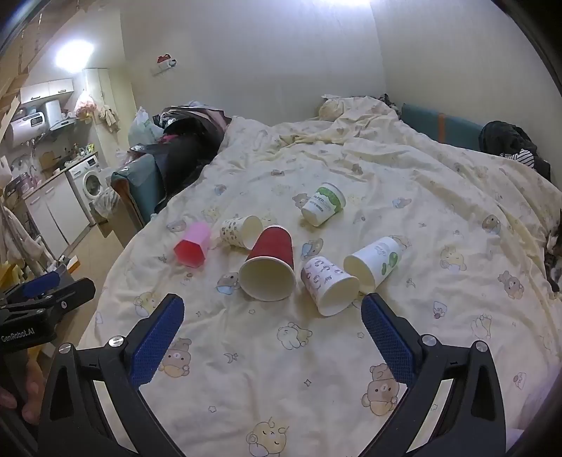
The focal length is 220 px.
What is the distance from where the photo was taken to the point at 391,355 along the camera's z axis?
0.229ft

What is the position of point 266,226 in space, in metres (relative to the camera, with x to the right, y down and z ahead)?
(-0.014, -0.017, 0.485)

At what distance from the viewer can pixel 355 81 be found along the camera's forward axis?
4.268 ft

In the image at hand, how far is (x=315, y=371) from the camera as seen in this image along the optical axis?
8.87 inches

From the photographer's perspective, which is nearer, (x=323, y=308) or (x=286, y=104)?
(x=323, y=308)

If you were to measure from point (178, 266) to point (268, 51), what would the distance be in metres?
1.640

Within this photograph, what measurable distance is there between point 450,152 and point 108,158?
11.417 ft

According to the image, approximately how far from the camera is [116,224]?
824 mm

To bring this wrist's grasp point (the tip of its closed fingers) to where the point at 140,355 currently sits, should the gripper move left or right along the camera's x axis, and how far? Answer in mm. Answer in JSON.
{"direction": "left", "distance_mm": 49}

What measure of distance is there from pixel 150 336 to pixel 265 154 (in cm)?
97.9

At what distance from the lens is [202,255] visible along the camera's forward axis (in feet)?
1.345

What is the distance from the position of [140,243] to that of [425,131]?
148.1 cm

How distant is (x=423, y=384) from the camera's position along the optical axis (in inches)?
1.62

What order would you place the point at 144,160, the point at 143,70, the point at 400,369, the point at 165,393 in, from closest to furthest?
1. the point at 400,369
2. the point at 165,393
3. the point at 144,160
4. the point at 143,70

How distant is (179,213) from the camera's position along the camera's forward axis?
1.758 feet

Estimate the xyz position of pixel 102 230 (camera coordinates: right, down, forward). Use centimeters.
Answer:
(-92.7, -1.9, 91.2)

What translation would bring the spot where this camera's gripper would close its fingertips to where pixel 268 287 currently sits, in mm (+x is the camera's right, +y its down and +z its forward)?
(-7, 46, 200)

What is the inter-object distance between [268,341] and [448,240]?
0.389m

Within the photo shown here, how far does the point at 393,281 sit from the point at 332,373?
0.172 m

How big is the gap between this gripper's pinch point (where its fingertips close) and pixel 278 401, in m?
0.174

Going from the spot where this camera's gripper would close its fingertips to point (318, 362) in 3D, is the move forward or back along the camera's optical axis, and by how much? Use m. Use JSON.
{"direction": "forward", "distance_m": 0.105}

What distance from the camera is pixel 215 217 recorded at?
1.802 ft

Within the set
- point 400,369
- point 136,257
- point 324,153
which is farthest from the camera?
point 324,153

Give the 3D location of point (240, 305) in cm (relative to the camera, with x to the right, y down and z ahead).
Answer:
(-5.0, 11.4, 33.0)

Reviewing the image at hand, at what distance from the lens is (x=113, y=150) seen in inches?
92.25

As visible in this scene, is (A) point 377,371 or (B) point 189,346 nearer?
(A) point 377,371

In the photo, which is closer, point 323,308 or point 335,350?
point 335,350
